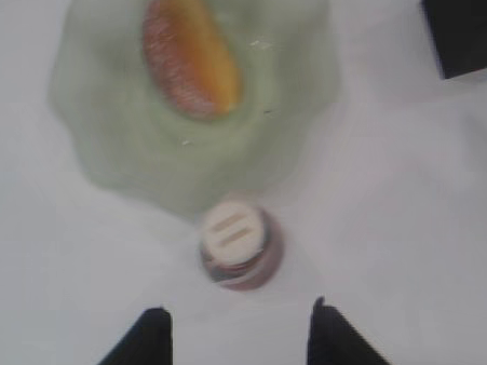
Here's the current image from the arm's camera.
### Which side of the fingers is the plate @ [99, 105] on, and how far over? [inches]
Left by 4.3 in

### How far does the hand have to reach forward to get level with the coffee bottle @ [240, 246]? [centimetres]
About 13.7 cm

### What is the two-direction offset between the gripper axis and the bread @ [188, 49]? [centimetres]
Left by 3.5 cm; up by 4.0 cm

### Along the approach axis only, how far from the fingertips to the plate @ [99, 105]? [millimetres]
About 325 mm

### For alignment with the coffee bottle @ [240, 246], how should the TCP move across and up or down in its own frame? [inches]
Right by 0.1 in; down by 1.6 in

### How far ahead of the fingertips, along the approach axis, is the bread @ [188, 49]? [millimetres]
About 306 mm

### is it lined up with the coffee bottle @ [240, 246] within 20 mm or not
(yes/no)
No

